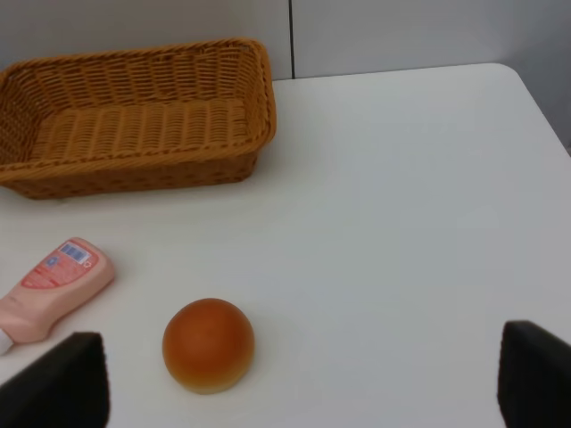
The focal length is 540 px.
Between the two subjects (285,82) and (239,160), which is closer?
(239,160)

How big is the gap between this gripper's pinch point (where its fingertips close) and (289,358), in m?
0.307

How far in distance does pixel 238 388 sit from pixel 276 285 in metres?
0.095

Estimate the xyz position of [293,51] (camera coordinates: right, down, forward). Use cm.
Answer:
(1.2, -20.1, 65.0)

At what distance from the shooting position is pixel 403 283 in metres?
0.457

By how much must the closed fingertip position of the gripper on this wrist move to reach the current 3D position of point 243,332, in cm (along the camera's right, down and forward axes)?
(-3.5, 5.3, 27.6)

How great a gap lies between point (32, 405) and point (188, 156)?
1.349 feet

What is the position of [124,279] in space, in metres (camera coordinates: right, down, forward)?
(-0.141, 0.054, 0.478)

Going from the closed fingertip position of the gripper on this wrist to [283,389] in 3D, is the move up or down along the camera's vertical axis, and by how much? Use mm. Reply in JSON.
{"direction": "down", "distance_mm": 96}

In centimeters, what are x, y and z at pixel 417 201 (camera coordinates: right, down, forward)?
(12.9, -1.6, 52.0)

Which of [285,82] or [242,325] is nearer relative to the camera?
[242,325]

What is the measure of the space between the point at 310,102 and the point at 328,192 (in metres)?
0.155

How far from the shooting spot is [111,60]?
0.610 metres

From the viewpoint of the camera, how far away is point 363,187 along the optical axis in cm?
53.9

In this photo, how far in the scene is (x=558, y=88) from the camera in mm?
713

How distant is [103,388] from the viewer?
0.385 feet

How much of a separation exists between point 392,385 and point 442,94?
1.232 feet

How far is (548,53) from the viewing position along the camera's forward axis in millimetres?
672

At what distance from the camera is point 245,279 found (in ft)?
1.542

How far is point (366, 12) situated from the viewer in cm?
61.8

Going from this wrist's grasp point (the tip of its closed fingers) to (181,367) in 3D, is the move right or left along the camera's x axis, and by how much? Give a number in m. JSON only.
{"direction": "left", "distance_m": 0.076}

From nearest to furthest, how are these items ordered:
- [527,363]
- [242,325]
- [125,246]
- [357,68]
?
[527,363], [242,325], [125,246], [357,68]

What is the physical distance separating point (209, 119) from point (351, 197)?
200 mm

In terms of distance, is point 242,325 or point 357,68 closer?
point 242,325

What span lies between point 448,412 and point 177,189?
1.076ft

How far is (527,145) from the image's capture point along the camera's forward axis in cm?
56.5

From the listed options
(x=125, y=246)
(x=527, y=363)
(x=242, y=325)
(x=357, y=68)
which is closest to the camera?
(x=527, y=363)
